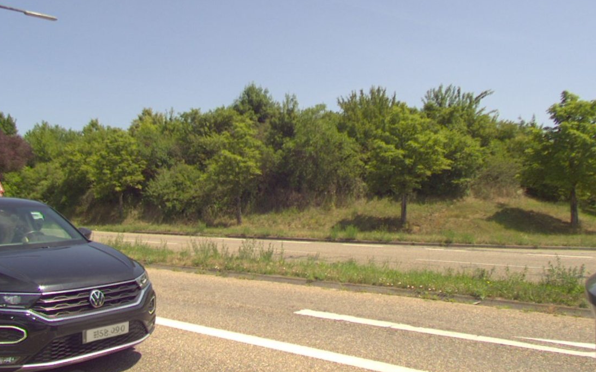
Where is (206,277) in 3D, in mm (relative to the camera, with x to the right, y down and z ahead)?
(-1786, 1734, 10485)

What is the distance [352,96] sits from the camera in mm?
37149

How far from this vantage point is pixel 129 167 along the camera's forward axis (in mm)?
36904

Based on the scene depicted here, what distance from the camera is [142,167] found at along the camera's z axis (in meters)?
37.1

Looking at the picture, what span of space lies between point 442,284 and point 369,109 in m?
28.3

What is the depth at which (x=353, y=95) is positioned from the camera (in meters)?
37.0

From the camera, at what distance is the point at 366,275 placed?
9.26 metres

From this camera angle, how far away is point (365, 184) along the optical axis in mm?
33540

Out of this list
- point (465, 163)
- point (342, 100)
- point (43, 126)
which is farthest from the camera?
point (43, 126)

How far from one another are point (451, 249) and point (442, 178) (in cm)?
1538

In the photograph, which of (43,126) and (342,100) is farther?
(43,126)

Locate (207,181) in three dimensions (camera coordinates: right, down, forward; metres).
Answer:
(-5.19, -0.25, 30.68)

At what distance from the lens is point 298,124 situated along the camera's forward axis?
117 ft

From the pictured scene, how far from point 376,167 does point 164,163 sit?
1723 centimetres

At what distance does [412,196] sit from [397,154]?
21.0ft

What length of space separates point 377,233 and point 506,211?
10.4 m

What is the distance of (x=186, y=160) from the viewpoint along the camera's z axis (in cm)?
3873

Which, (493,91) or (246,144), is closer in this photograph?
(246,144)

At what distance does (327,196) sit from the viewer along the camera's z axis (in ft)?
109

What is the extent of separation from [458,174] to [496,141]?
8.22 meters

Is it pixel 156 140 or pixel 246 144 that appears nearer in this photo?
pixel 246 144

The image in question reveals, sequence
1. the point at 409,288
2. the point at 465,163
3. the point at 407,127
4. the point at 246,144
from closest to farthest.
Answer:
1. the point at 409,288
2. the point at 407,127
3. the point at 246,144
4. the point at 465,163

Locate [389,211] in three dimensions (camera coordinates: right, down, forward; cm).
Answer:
(510, 143, 3132)
